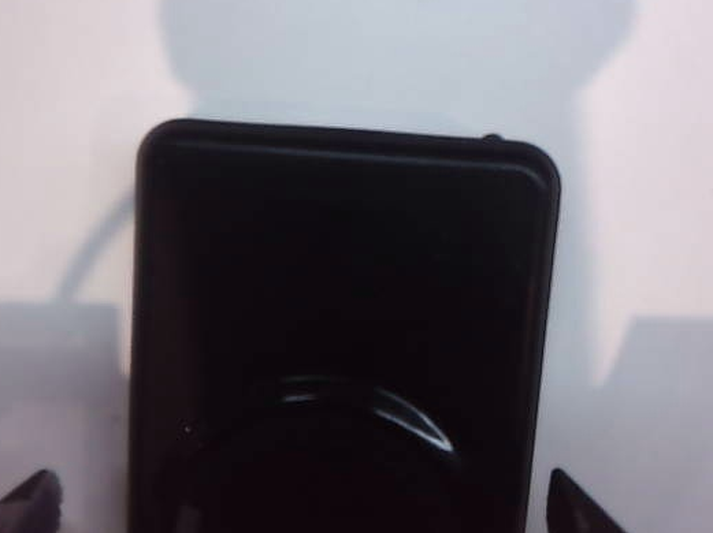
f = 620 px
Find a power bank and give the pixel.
(345,353)
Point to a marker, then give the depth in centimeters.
This image doesn't seem to have a marker in it.
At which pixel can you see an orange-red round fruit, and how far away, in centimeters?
This photo doesn't show any orange-red round fruit.
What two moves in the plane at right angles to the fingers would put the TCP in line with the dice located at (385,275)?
I don't see any dice in this image.
